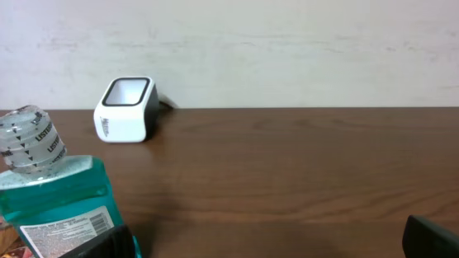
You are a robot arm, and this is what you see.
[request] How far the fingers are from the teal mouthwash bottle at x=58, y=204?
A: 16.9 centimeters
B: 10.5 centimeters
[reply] A
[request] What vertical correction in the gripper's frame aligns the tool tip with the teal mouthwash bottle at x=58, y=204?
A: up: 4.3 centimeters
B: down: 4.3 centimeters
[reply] B
